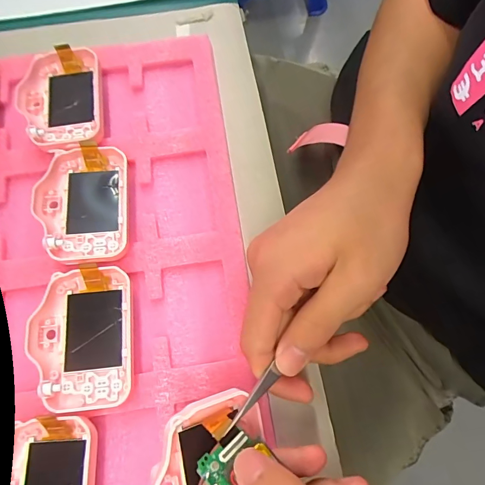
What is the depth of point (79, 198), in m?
0.257
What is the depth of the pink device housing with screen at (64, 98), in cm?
28.9
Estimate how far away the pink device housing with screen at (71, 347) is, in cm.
23.7
